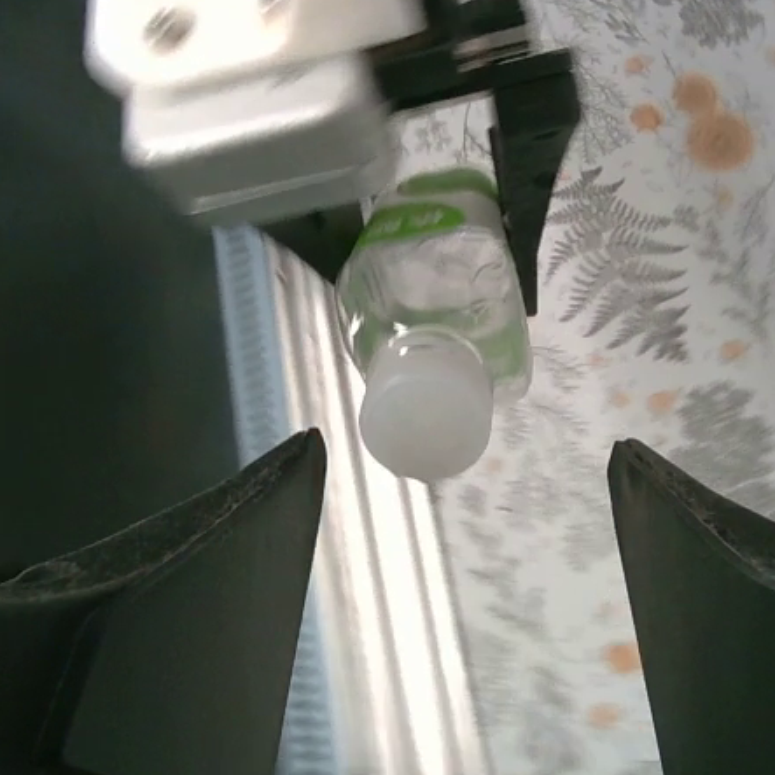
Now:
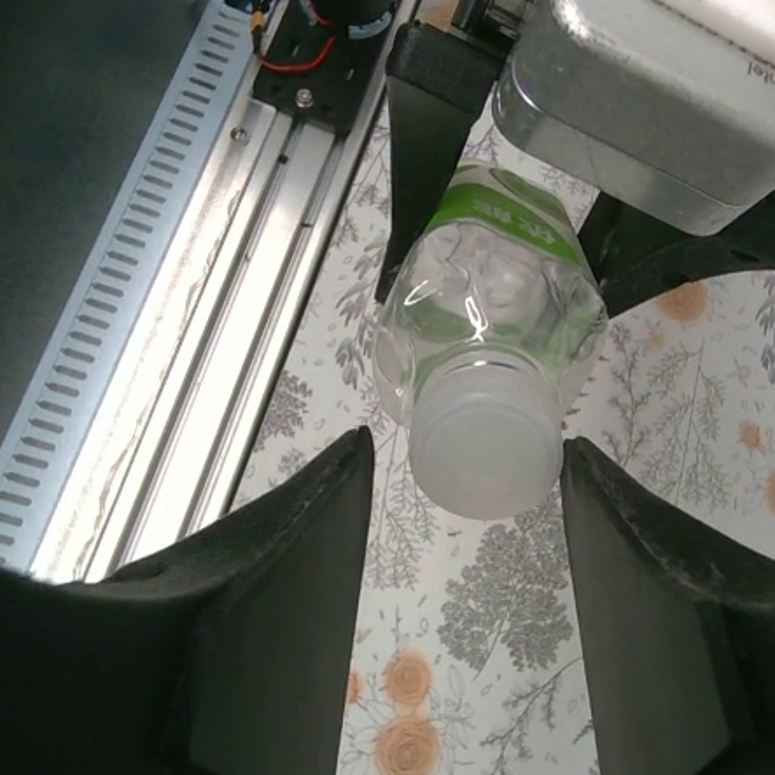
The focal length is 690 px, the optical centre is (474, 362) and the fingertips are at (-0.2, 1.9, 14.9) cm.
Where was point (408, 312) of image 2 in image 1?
[357, 347]
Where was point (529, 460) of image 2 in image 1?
[458, 418]
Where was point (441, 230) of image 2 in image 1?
[344, 280]
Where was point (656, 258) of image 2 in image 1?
[511, 177]
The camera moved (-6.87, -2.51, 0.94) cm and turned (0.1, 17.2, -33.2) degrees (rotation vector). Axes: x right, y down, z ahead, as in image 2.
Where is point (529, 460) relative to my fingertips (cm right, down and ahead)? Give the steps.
In image 1: (458, 418)
Lens distortion: small
Corrected for the turn = (458, 418) rotated by (-0.1, -17.2, 33.2) degrees = (224, 342)
Disparity in x = 224 - 529 = -305 px
Pixels from centre = 224 - 474 = -250 px
Depth = (focal length × move right - pixels from centre × move ahead) / disparity = (690 × (-6.87) - (-250) × 0.94) / (-305) = (-4740.3 - (-235)) / (-305) = -4505.3 / (-305) = 14.8 cm
Right of the camera = (x - centre x) × depth / focal length = (529 - 474) × 14.8 / 690 = 1.2 cm
Down from the camera = (y - centre y) × depth / focal length = (460 - 362) × 14.8 / 690 = 2.1 cm
From the fingertips = (right, down, depth) - fingertips = (1.2, 2.1, 14.8) - (-0.2, 1.9, 14.9) = (1.4, 0.2, -0.1) cm
Would closing now pinch that exact spot? yes
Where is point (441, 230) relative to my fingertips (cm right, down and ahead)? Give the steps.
In image 1: (344, 280)
Lens distortion: small
Corrected for the turn = (344, 280) rotated by (-0.1, -17.2, 33.2) degrees = (198, 148)
Disparity in x = 198 - 441 = -243 px
Pixels from centre = 198 - 474 = -276 px
Depth = (focal length × move right - pixels from centre × move ahead) / disparity = (690 × (-6.87) - (-276) × 0.94) / (-243) = (-4740.3 - (-259.44)) / (-243) = -4480.86 / (-243) = 18.4 cm
Right of the camera = (x - centre x) × depth / focal length = (441 - 474) × 18.4 / 690 = -0.9 cm
Down from the camera = (y - centre y) × depth / focal length = (230 - 362) × 18.4 / 690 = -3.5 cm
From the fingertips = (right, down, depth) - fingertips = (-0.9, -3.5, 18.4) - (-0.2, 1.9, 14.9) = (-0.7, -5.4, 3.5) cm
Would closing now pinch that exact spot? no
